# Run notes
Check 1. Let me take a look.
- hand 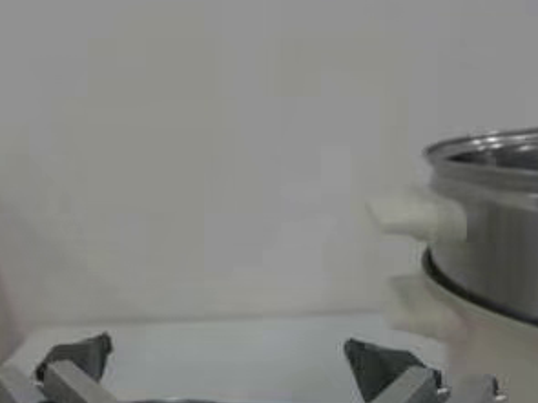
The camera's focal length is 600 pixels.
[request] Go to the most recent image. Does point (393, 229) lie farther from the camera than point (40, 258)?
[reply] no
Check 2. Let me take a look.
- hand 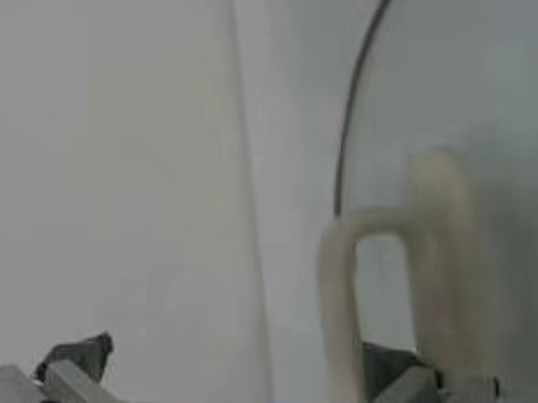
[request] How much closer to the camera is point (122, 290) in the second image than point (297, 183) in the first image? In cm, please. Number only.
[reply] 20.5
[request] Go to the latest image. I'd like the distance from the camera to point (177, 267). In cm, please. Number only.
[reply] 52.1
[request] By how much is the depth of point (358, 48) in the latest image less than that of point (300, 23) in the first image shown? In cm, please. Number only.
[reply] 37.3
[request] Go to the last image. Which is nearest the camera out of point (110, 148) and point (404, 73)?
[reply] point (404, 73)
